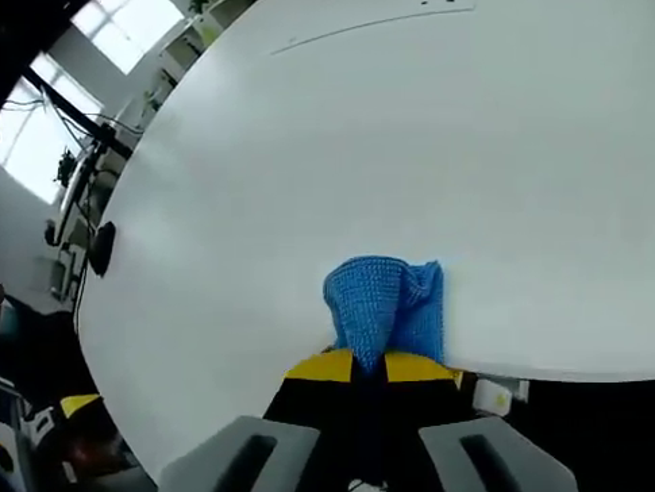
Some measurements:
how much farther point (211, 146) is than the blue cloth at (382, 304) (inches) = 8.6
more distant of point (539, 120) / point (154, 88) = point (154, 88)
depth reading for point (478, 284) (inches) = 5.0
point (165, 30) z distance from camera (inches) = 117.7
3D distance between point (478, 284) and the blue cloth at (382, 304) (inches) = 2.4
